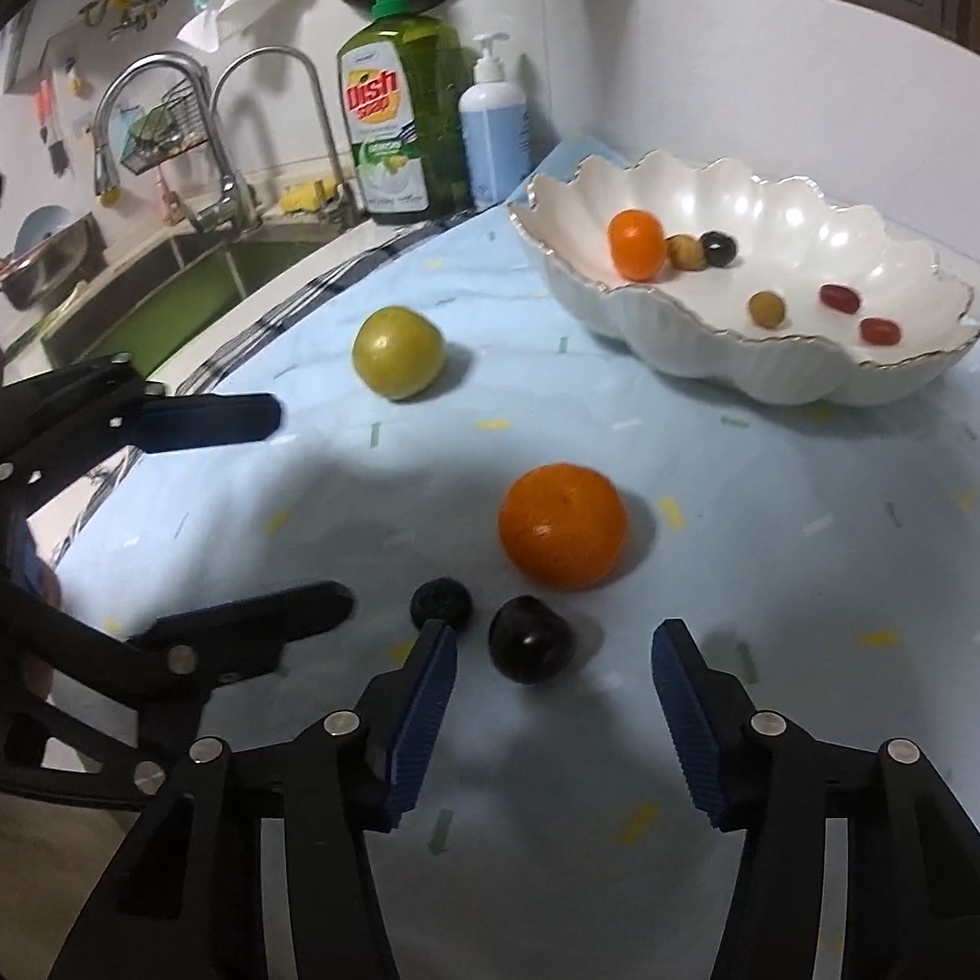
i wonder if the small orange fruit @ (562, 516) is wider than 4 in no
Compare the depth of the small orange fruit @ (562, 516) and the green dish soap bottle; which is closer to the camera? small orange fruit
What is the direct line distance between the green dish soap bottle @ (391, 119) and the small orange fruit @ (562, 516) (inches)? 15.8
